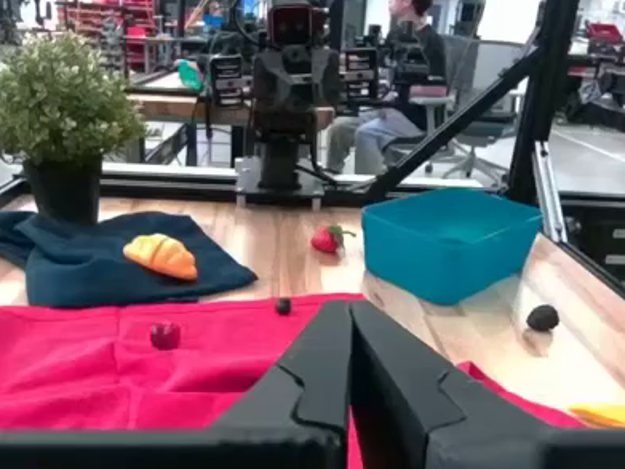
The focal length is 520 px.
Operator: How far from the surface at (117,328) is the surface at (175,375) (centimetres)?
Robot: approx 10.0 cm
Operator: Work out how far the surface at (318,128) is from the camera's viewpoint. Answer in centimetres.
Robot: Around 76.7 cm.
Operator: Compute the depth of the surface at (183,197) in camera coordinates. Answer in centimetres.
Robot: It's about 76.0 cm away.
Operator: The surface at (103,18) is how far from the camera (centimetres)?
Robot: Somewhere near 395.7 cm.
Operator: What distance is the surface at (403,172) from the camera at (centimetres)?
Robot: Depth: 76.5 cm.
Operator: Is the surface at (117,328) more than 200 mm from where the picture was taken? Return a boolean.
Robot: true
